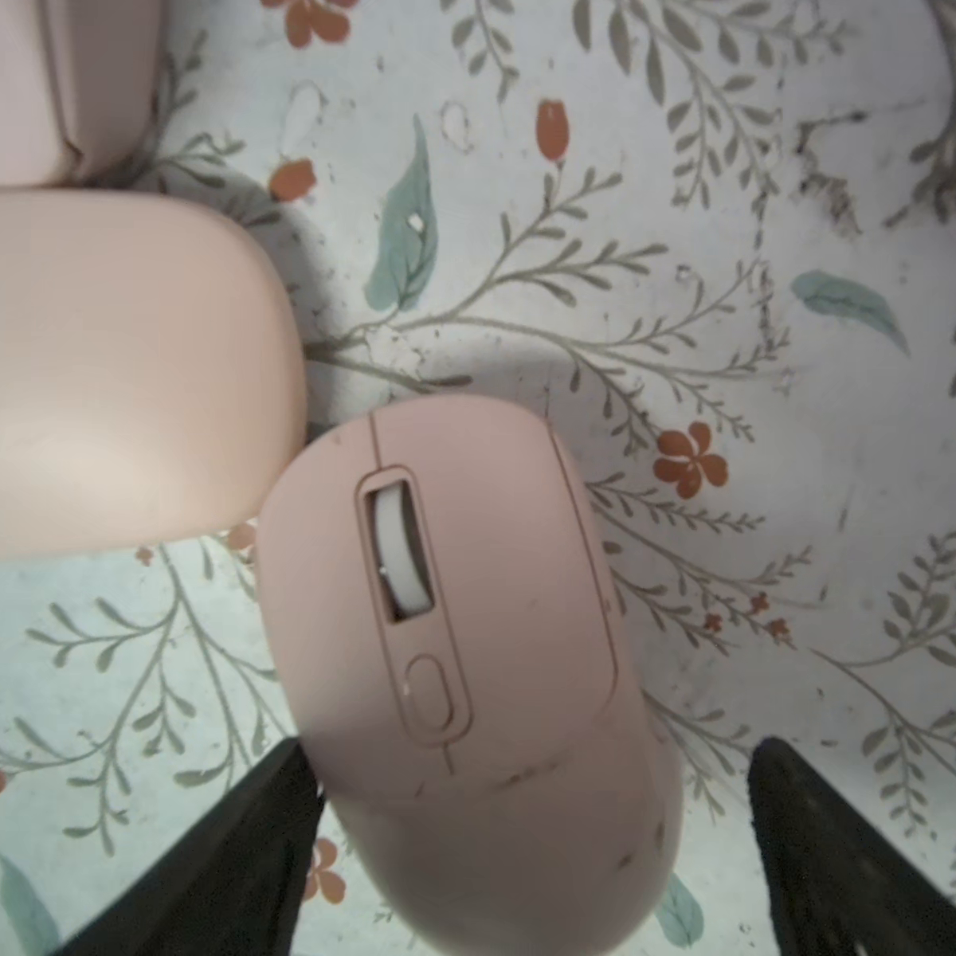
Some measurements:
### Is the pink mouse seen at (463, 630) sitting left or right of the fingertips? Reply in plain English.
From the hand's current position, the pink mouse seen at (463, 630) is to the left.

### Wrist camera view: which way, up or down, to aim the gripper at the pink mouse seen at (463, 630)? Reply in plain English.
To be aimed dead at the pink mouse seen at (463, 630), I should move in my camera view up.

